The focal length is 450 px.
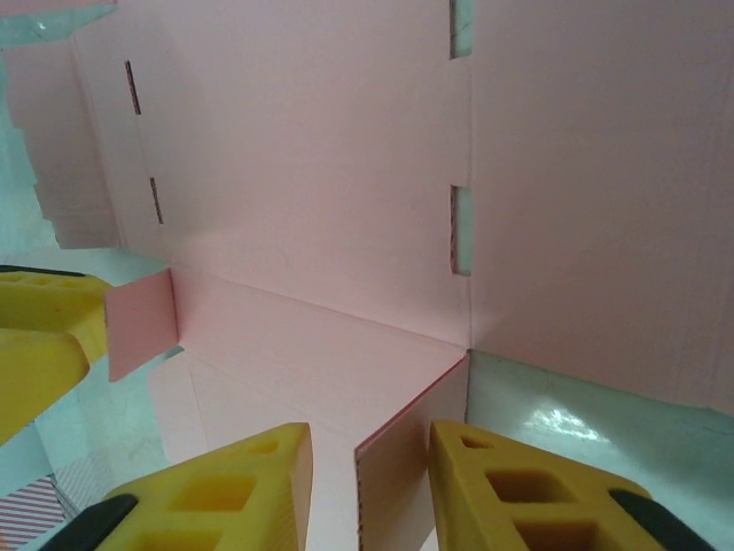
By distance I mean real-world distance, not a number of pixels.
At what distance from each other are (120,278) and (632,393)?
0.819 feet

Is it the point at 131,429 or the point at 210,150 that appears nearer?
the point at 210,150

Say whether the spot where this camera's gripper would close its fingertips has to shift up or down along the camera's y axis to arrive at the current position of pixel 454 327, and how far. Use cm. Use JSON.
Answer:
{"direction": "up", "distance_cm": 2.3}

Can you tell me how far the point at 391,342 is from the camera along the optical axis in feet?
0.41

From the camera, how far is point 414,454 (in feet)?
0.29

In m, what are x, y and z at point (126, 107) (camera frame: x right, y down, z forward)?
(-0.100, -0.072, 0.189)

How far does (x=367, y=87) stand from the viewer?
0.347 ft

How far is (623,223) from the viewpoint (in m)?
0.08

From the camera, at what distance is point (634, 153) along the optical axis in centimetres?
7.4

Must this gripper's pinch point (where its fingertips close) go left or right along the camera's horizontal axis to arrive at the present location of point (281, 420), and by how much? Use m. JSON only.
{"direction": "left", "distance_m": 0.033}

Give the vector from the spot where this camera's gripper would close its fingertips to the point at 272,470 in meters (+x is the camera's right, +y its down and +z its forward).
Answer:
(-0.016, -0.005, -0.022)

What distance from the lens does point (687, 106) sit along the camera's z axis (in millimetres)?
68

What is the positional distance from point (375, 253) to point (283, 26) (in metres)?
0.06

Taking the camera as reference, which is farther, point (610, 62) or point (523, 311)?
point (523, 311)

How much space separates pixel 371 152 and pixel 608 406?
0.08 metres

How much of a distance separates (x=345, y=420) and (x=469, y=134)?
9.8cm

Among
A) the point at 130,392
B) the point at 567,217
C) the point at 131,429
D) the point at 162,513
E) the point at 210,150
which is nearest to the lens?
the point at 162,513

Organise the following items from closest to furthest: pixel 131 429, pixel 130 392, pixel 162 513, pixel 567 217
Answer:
pixel 162 513 → pixel 567 217 → pixel 130 392 → pixel 131 429

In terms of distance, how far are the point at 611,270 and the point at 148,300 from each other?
0.588 feet

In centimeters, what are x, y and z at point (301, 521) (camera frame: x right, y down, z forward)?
(-1.1, 4.5, 8.2)

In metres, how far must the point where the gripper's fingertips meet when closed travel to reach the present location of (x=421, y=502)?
0.02

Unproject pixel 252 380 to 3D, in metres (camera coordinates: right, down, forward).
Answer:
(-0.044, 0.042, 0.181)

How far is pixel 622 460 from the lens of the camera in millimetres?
90

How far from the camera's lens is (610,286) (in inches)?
3.24

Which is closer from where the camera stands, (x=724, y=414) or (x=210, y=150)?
(x=724, y=414)

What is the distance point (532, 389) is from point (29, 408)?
13.9 centimetres

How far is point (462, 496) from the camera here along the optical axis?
2.52 inches
